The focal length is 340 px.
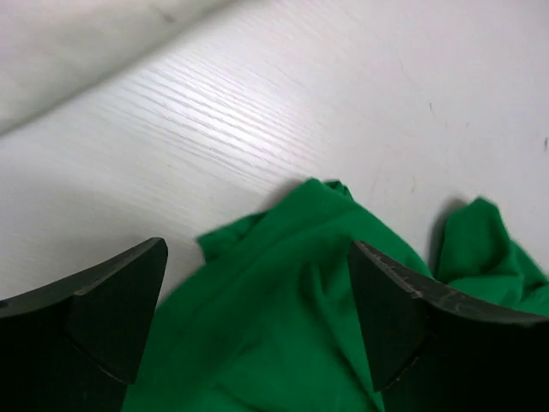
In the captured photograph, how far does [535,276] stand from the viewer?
269mm

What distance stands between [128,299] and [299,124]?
0.459 feet

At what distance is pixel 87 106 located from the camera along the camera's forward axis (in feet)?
0.547

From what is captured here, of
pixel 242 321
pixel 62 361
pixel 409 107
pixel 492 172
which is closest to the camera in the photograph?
pixel 62 361

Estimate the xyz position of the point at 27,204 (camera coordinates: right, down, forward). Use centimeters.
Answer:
(-11.8, -0.2, 16.3)

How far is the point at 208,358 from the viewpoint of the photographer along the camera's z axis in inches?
7.67

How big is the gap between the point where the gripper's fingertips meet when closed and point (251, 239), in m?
0.045

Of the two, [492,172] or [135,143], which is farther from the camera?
[492,172]

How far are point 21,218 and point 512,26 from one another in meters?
0.344

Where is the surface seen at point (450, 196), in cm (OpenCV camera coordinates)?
(13.6, -1.0, 24.8)

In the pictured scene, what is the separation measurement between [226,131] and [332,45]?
86 millimetres

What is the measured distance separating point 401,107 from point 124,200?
184mm

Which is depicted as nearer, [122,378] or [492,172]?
[122,378]

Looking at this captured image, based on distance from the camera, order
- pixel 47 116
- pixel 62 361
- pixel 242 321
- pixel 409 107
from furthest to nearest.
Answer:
1. pixel 409 107
2. pixel 242 321
3. pixel 47 116
4. pixel 62 361

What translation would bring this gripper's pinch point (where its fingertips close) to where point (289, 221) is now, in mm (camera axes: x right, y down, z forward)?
(18, -10, 45)

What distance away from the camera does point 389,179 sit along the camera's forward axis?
0.229 meters

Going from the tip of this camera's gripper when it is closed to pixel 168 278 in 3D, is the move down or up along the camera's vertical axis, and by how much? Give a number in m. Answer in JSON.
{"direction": "down", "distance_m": 0.022}

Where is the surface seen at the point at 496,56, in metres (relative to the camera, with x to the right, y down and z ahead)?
(0.169, -0.113, 0.247)

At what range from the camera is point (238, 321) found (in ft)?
0.647

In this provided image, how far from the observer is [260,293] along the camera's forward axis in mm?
199

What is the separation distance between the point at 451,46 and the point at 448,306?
8.94 inches

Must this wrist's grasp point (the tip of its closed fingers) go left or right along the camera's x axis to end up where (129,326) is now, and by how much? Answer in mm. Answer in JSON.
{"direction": "left", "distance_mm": 41}

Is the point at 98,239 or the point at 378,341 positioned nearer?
the point at 378,341

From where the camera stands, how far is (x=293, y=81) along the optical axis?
200mm

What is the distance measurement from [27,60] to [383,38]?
200 mm

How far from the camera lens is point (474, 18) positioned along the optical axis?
236 mm

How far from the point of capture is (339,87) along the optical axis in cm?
20.9
